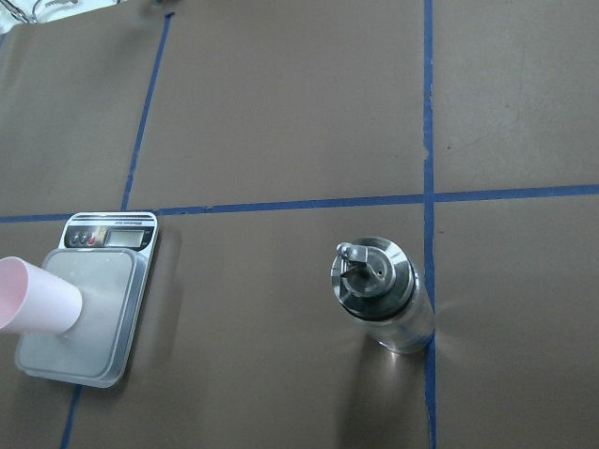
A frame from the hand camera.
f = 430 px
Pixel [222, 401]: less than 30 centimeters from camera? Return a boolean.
false
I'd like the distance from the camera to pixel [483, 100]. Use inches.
18.4 inches
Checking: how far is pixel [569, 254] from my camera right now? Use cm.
38.9 centimeters
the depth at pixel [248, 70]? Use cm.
59.4 centimeters
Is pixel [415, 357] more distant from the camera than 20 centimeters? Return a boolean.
true
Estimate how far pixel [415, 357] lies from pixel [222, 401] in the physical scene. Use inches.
7.8 inches
